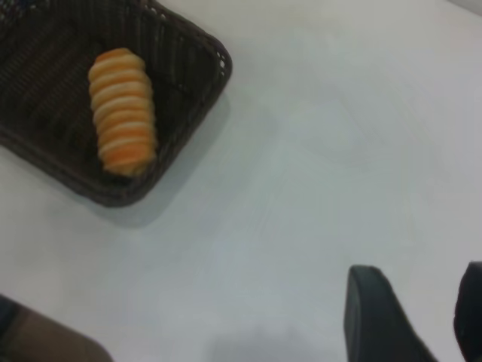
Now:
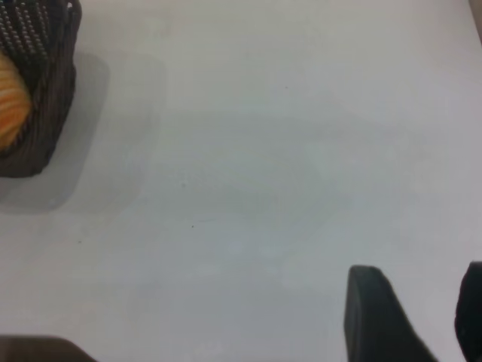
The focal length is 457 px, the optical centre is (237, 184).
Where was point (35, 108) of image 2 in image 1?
[158, 162]
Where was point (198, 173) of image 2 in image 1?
[268, 247]
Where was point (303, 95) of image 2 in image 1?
[392, 210]
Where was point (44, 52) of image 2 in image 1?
[180, 80]
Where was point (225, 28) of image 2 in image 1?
[348, 110]
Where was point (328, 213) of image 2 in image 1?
hidden
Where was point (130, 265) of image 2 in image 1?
[180, 309]
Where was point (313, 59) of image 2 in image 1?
[416, 177]
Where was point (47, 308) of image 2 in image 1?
[102, 318]
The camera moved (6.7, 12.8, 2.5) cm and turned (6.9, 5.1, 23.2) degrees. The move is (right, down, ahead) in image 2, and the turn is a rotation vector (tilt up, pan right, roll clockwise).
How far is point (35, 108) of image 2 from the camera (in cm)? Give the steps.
Same point in image 1: (158, 162)
Lens distortion: small
Without the rotation = (158, 162) rotated by (-6.9, -5.1, -23.2) degrees = (125, 258)
Disparity in y = 258 - 108 = 150 px
Pixels from centre = 258 - 184 = 74 px
Depth = (focal length · move down - pixels from centre · move ahead) / disparity = (457 · 12.8 - 74 · 2.5) / 150 = (5849.6 - 185) / 150 = 5664.6 / 150 = 37.8 cm
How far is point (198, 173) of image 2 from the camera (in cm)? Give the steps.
Same point in image 1: (268, 247)
Lens distortion: small
Without the rotation = (268, 247) rotated by (-6.9, -5.1, -23.2) degrees = (262, 293)
Disparity in y = 293 - 173 = 120 px
Pixels from centre = 293 - 184 = 109 px
Depth = (focal length · move down - pixels from centre · move ahead) / disparity = (457 · 12.8 - 109 · 2.5) / 120 = (5849.6 - 272.5) / 120 = 5577.1 / 120 = 46.5 cm
